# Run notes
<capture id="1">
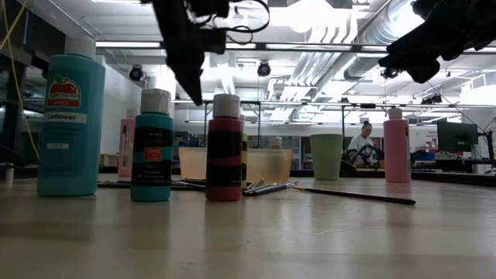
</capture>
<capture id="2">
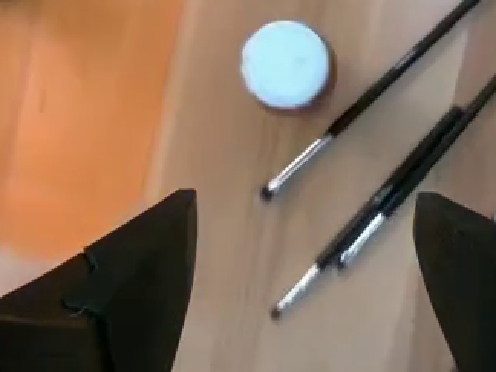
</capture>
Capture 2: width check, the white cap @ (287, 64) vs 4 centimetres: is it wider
Nope

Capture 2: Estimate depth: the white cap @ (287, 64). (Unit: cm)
15.2 centimetres

